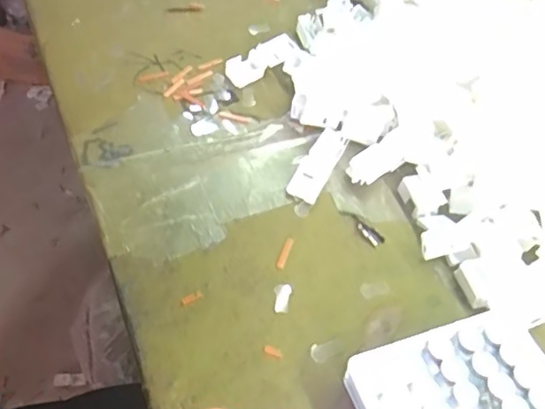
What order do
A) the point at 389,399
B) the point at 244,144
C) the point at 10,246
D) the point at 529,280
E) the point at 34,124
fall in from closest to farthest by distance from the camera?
the point at 389,399 < the point at 529,280 < the point at 244,144 < the point at 10,246 < the point at 34,124

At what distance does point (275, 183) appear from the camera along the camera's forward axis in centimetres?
37.5

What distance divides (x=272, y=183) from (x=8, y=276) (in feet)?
3.051

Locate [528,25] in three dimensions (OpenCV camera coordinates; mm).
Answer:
(184, -129, 434)

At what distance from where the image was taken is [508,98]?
410mm

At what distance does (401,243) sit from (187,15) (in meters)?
0.250

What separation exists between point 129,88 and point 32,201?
0.913 m

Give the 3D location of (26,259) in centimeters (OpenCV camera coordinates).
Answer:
(-49.4, 11.1, 114.9)

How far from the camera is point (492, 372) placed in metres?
0.285

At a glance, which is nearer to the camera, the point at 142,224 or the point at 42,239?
the point at 142,224

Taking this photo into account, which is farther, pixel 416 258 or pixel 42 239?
pixel 42 239

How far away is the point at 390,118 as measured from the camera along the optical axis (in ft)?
1.315

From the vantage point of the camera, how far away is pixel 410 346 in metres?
0.290

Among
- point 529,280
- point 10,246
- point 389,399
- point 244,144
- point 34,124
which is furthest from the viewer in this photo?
point 34,124

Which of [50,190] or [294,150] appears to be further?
[50,190]

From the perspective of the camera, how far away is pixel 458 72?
42.0cm

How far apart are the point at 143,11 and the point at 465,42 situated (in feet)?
0.811

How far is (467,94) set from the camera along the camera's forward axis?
0.411 m

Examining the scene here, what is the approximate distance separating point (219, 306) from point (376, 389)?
0.307 feet

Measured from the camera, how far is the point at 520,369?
0.942 feet

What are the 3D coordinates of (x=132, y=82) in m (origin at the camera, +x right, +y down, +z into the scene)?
(-0.099, -0.086, 0.407)

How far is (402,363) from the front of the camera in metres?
0.286

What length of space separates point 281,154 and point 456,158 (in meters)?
0.111
